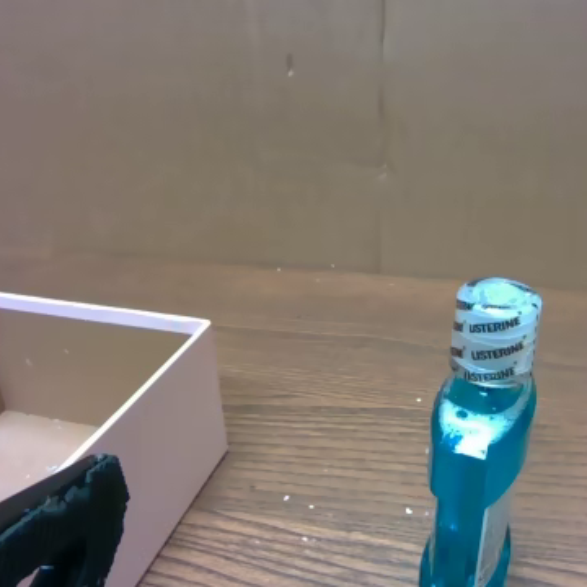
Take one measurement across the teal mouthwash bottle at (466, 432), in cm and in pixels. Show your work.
Physical size ≈ 3.7 cm
Edge pixels: (431, 427), (528, 443)
Size in pixels = √((528 − 431)² + (443 − 427)²) = 98 px
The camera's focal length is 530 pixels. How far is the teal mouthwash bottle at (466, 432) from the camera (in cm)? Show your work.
Distance from the camera = focal length × physical size ÷ size in pixels = 530 × 3.7 ÷ 98 = 20.0 cm
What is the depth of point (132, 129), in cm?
61.5
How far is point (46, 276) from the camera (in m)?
0.626
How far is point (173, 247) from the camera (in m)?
0.675
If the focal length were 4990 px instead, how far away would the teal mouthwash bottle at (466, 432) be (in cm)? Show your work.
Distance from the camera = focal length × physical size ÷ size in pixels = 4990 × 3.7 ÷ 98 = 188.4 cm
